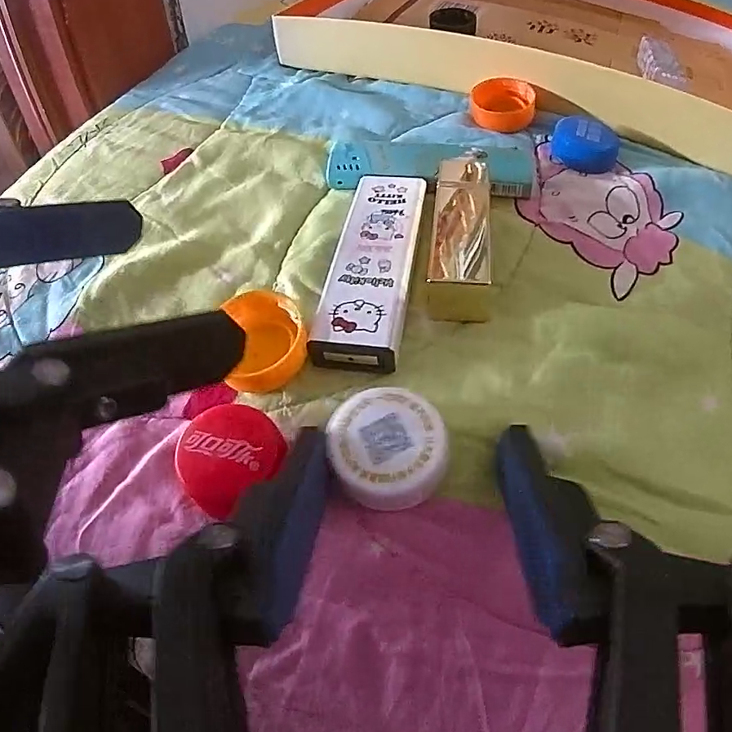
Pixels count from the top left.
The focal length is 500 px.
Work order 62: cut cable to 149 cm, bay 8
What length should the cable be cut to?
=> 149 cm
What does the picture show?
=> A robot gripper is over a colorful quilt with several bottle caps and small slim items on it, and a shallow box behind them.
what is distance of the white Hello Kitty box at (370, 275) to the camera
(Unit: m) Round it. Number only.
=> 0.15
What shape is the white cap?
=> The white cap is round.
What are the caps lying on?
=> A colorful quilted cover.
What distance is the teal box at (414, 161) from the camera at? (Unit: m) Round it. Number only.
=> 0.19
